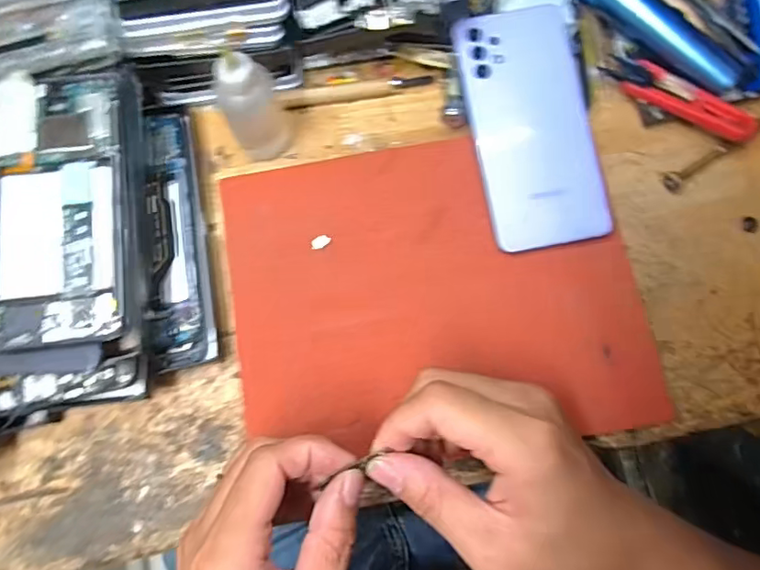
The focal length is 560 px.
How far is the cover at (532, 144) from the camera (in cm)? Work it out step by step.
Edges: (506, 11), (556, 246)
Actual span ≈ 15.5 cm
Span in the image = √((556 - 506)² + (246 - 11)²) = 240 px
Depth = focal length × actual span / span in the image = 560 × 15.5 / 240 = 36.2 cm
